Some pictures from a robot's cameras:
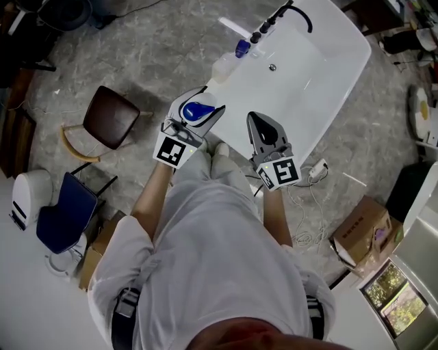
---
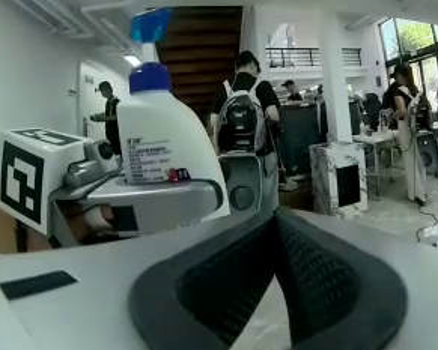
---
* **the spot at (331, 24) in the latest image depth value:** 7.0 feet
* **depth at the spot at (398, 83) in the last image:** 6.2 feet
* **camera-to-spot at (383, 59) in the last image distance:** 15.5 feet
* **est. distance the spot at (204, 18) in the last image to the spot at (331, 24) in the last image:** 5.7 feet
